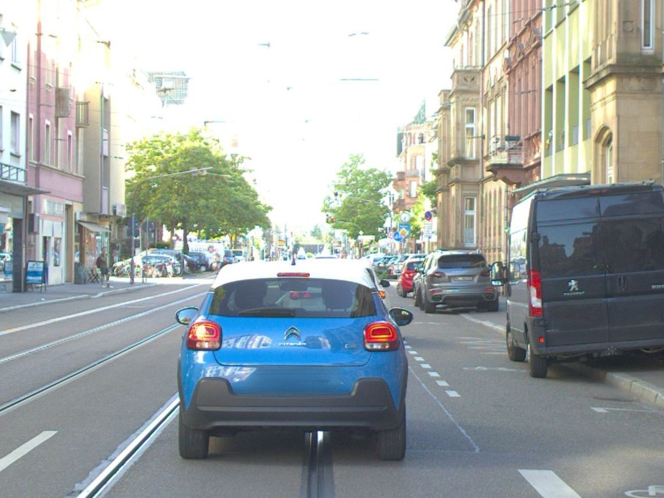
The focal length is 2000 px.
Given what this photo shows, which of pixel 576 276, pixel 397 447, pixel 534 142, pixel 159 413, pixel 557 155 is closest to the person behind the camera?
pixel 397 447

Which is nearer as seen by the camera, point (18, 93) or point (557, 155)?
point (557, 155)

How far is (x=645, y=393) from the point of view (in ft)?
79.1

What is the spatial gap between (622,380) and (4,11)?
146ft

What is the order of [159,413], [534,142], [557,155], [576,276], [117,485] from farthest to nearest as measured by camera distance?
[534,142] > [557,155] > [576,276] > [159,413] > [117,485]

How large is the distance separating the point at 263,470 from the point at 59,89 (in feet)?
220

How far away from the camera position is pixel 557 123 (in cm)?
6219

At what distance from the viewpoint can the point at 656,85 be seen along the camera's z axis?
38.9m

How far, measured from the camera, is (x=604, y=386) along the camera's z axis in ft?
82.0

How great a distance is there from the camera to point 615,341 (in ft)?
85.2

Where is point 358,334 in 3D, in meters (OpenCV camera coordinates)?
(0.18, 0.60, 14.15)

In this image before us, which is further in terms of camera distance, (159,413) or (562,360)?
(562,360)

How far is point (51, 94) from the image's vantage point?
7859cm

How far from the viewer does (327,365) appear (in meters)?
14.0

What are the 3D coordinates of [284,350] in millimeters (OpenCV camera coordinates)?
(-334, 712, 14063)

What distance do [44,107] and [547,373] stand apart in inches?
2022

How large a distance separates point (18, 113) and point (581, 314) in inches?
1859

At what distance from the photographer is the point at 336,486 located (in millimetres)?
13792

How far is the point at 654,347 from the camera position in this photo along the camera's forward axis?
2618 centimetres

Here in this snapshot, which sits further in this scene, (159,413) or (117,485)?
(159,413)

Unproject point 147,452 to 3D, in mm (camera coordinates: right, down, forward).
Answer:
(-1448, 1578, 15624)

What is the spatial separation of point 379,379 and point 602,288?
1235 centimetres

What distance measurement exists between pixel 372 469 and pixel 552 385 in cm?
1073
